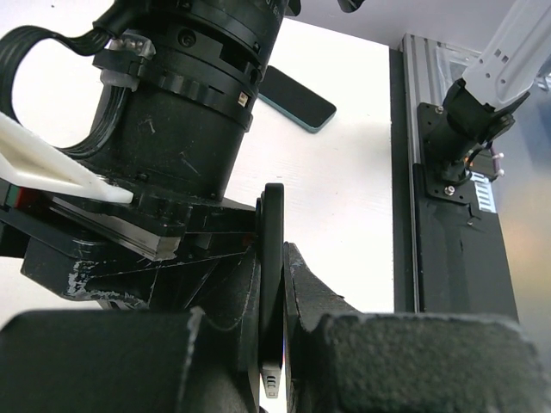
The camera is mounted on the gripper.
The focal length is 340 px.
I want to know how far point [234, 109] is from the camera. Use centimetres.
Roughly 12.8 cm
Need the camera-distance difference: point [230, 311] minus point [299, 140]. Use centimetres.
Roughly -43.0 cm
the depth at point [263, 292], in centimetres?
Roughly 10.9 cm
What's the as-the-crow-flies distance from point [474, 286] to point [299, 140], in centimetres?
Roughly 31.2 cm
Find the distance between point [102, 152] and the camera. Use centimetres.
Roughly 12.1 cm
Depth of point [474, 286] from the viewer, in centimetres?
Roughly 43.9 cm
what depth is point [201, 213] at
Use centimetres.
Roughly 11.6 cm
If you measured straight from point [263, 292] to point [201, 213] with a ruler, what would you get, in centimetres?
Roughly 3.4 cm
